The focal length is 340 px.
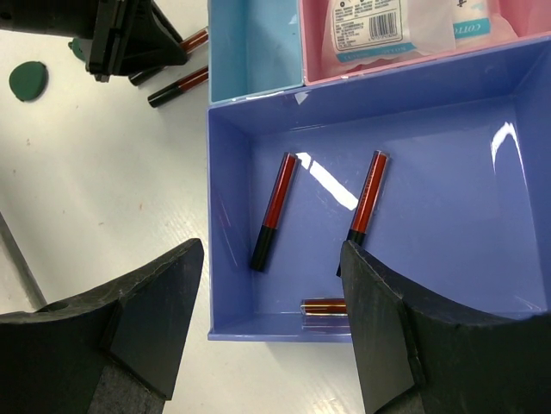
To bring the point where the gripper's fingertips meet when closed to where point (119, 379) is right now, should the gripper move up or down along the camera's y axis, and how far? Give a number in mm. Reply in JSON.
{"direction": "down", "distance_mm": 21}

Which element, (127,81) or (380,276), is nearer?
(380,276)

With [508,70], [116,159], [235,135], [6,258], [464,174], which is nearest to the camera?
[508,70]

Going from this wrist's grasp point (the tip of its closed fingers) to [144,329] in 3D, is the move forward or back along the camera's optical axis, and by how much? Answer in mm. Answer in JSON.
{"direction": "back", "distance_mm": 60}

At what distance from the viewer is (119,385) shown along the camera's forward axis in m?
0.076

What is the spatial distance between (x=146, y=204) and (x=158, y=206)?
0.050 ft

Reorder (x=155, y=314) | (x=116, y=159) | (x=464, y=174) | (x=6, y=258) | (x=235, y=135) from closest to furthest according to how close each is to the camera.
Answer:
(x=155, y=314), (x=464, y=174), (x=235, y=135), (x=116, y=159), (x=6, y=258)

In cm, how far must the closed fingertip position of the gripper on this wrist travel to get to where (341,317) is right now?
13.4

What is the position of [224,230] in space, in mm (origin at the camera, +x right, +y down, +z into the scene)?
(-44, 20, 253)

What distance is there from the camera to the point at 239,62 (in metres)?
0.306

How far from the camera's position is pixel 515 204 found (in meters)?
0.239

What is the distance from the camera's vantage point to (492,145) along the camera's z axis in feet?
0.817

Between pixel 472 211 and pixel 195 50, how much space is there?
0.303 meters

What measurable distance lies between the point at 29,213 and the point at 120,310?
41.4 centimetres

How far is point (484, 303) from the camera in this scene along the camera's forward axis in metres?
0.237

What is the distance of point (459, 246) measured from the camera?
24.7cm

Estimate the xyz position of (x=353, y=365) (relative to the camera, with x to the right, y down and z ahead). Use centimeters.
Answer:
(5.5, 12.5, 26.2)

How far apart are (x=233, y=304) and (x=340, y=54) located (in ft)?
0.665

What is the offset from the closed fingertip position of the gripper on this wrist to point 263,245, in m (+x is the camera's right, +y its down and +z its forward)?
(-0.010, 0.015, 0.134)

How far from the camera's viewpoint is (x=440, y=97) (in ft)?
0.822

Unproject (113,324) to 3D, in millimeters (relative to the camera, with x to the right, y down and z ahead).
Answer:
(-37, 26, 73)

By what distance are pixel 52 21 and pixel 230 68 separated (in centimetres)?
12.9

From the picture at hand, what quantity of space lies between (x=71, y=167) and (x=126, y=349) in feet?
1.237

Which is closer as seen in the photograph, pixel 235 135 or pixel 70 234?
pixel 235 135

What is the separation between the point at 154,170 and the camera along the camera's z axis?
348mm

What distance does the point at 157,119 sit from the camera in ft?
1.166

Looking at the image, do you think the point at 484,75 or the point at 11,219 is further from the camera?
the point at 11,219
